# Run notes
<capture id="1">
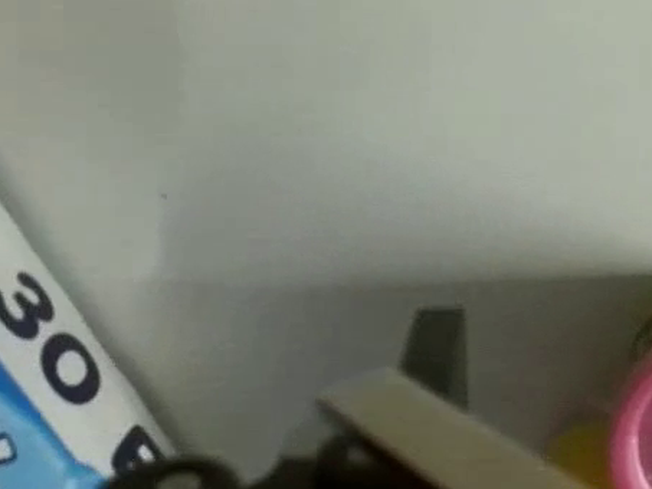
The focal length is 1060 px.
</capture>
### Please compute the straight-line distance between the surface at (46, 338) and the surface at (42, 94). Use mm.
54 mm

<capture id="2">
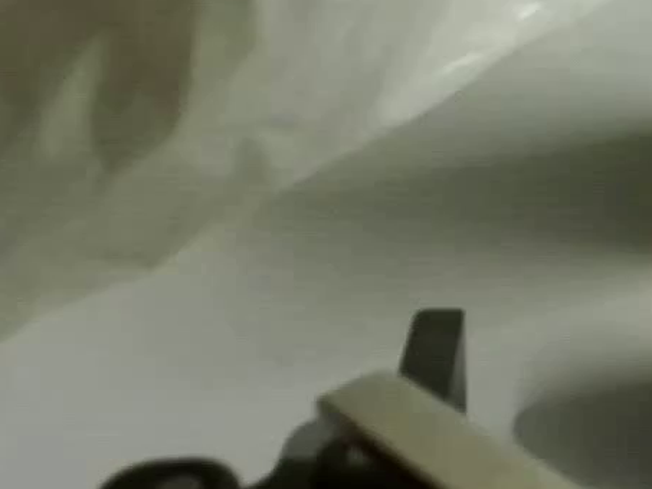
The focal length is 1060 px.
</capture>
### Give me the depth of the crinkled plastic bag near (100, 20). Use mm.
174 mm

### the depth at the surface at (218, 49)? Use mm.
168 mm

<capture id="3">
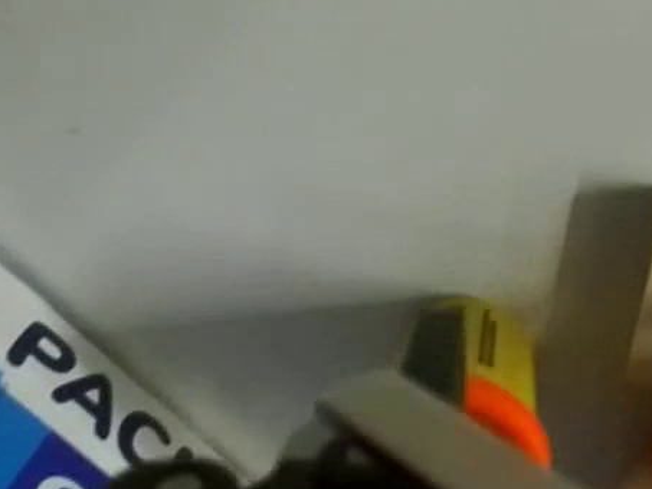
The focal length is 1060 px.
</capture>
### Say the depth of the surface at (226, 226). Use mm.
286 mm

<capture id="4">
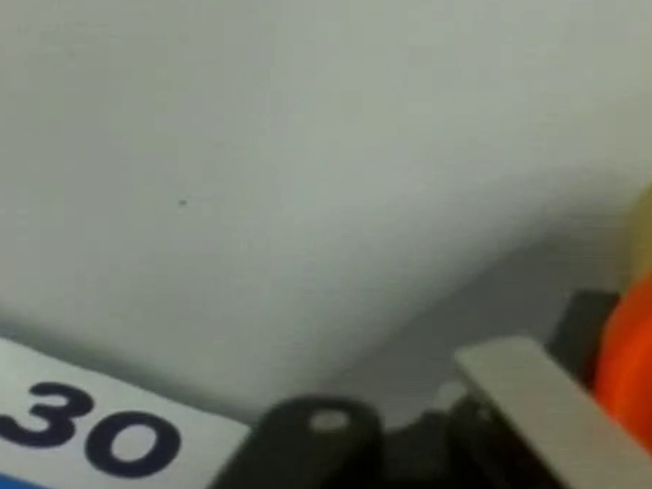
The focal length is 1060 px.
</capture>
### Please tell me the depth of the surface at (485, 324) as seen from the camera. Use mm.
206 mm

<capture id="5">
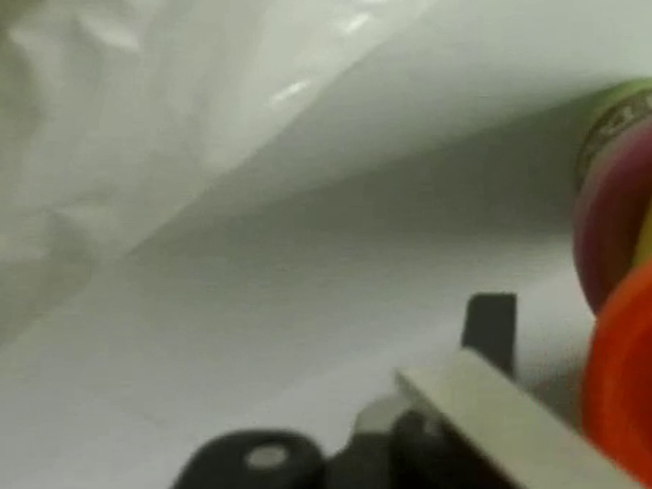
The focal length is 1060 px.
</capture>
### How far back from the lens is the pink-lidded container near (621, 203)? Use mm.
168 mm

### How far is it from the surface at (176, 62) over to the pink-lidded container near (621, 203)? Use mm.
72 mm

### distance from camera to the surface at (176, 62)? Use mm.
157 mm

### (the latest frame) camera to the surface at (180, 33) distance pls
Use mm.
155 mm

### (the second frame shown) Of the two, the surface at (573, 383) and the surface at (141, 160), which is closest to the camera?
the surface at (141, 160)

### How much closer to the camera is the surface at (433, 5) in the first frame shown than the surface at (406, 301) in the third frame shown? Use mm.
56 mm

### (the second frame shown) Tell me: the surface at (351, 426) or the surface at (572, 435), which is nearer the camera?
the surface at (351, 426)

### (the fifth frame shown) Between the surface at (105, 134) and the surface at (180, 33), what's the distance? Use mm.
18 mm

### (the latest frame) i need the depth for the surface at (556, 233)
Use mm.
235 mm

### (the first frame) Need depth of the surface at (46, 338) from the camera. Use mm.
247 mm

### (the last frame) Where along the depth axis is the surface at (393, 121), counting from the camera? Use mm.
228 mm

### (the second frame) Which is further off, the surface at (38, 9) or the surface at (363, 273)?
the surface at (363, 273)

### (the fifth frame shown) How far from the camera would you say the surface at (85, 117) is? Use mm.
156 mm

